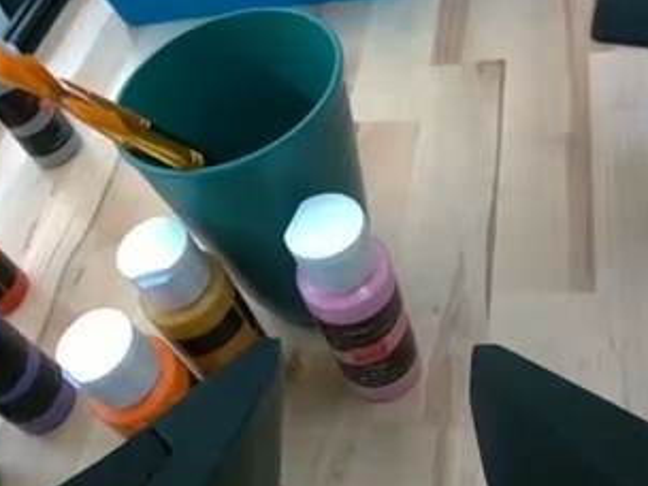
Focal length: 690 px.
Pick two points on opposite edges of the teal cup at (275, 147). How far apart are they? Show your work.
Real size ≈ 7.4 cm
Edge pixels: (190, 226), (343, 85)
Size in the image = √((343 − 190)² + (226 − 85)²) = 208 px
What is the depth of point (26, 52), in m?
0.530
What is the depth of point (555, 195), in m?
0.328
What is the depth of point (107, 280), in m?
0.372
